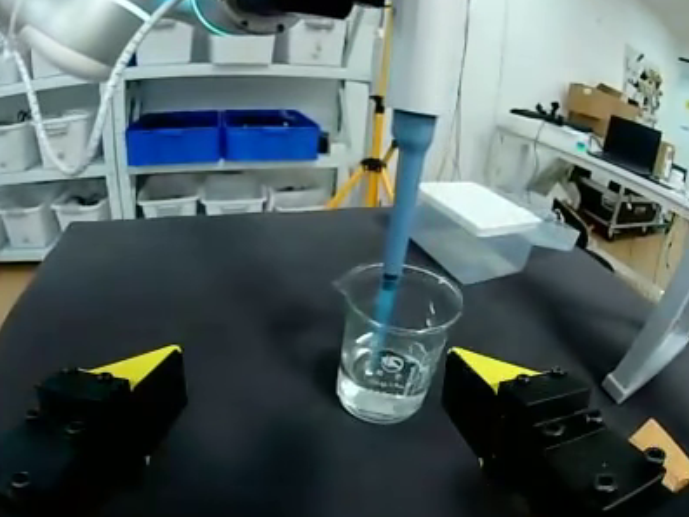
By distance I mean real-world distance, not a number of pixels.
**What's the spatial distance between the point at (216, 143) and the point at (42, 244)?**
42.3 in

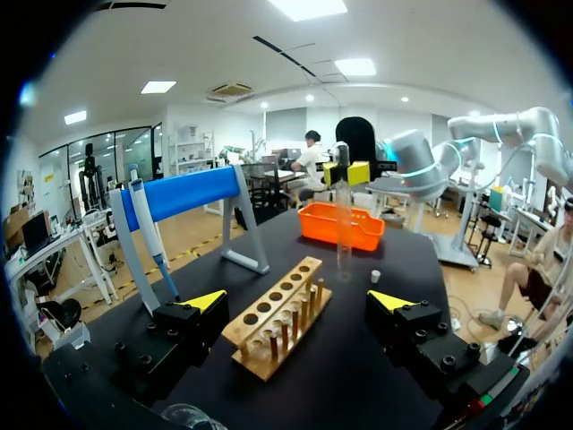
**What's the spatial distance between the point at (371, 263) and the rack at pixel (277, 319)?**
13.7 in

